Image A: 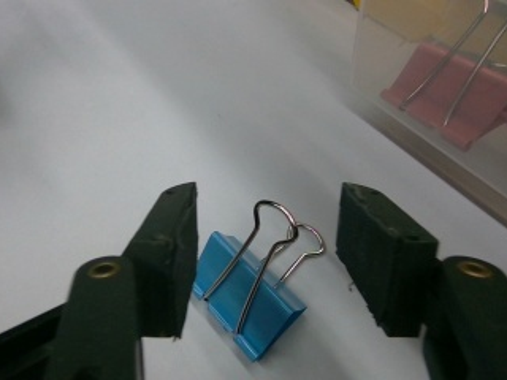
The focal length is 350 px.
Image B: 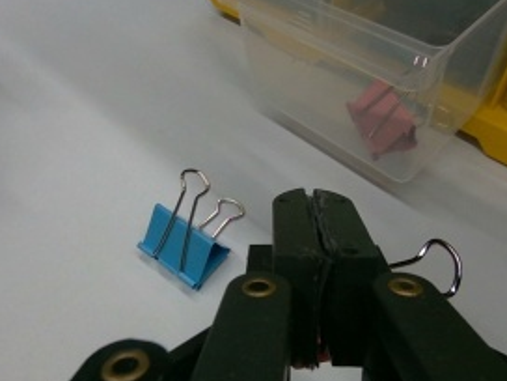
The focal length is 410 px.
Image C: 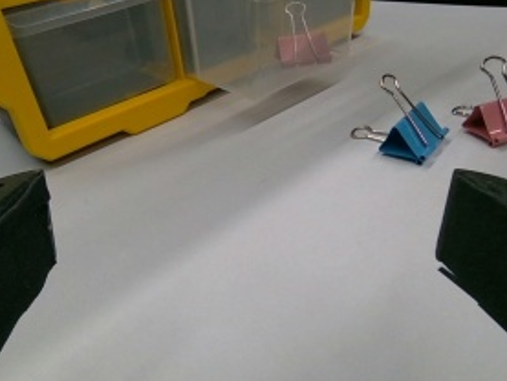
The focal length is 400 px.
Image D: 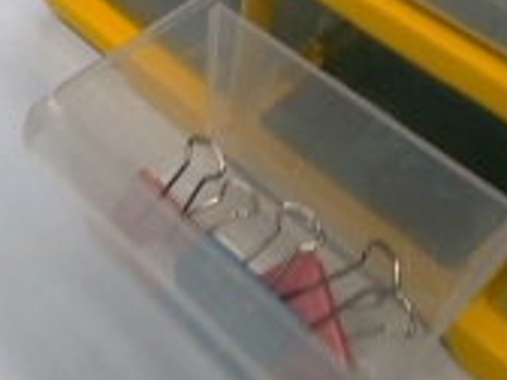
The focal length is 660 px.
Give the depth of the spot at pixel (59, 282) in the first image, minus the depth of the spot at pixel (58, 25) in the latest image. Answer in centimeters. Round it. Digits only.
-19

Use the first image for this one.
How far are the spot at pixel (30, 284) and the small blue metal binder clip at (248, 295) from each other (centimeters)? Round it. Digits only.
10

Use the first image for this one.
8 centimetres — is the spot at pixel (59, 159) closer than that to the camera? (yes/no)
no

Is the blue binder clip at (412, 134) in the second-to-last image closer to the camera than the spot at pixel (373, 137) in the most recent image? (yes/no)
no

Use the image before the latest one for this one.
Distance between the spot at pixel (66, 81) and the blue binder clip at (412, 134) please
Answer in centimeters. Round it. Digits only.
23

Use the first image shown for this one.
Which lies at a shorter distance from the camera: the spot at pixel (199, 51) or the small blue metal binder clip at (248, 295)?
small blue metal binder clip at (248, 295)

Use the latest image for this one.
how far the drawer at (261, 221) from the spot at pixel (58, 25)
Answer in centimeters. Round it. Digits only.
16

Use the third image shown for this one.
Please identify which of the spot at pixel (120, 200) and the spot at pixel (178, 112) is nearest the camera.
spot at pixel (120, 200)

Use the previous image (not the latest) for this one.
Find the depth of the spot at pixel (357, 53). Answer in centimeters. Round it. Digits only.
43

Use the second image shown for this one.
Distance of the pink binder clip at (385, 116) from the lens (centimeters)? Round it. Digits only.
18

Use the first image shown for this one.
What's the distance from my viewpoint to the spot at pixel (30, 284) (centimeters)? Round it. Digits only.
15

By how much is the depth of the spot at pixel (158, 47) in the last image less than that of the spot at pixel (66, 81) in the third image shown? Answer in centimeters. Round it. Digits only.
7

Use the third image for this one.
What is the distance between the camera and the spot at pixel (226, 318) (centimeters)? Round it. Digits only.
17

